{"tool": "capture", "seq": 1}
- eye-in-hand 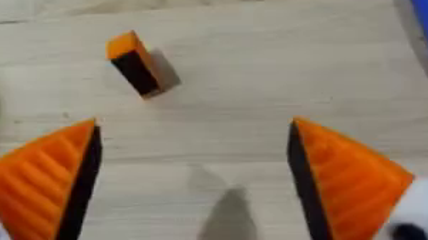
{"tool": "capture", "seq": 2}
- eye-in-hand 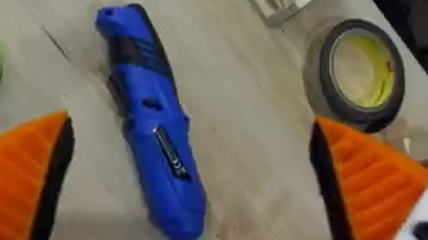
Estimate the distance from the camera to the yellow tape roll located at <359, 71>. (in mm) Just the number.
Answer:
557
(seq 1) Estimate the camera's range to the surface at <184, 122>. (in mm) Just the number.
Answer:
416
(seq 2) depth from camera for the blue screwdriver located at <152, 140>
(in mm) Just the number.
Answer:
412
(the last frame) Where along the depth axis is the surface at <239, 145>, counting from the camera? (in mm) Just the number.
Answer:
491
